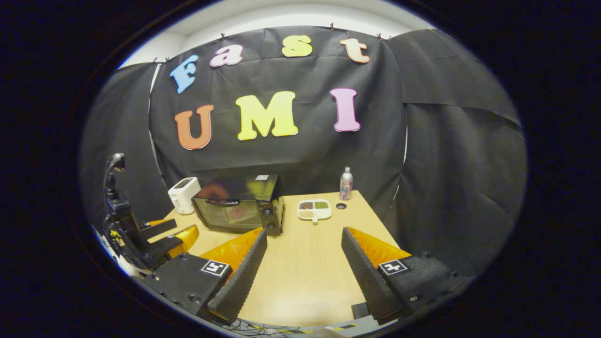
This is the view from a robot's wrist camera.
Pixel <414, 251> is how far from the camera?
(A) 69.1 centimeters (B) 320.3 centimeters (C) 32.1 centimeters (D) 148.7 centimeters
(A) 69.1 centimeters

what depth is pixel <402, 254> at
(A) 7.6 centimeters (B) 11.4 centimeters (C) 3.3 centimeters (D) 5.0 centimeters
(A) 7.6 centimeters

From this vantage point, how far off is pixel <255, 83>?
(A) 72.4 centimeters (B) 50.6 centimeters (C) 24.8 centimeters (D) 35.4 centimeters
(A) 72.4 centimeters

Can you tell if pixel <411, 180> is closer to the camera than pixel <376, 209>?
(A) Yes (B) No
(A) Yes

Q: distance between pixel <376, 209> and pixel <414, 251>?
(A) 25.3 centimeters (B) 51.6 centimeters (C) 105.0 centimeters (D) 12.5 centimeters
(B) 51.6 centimeters

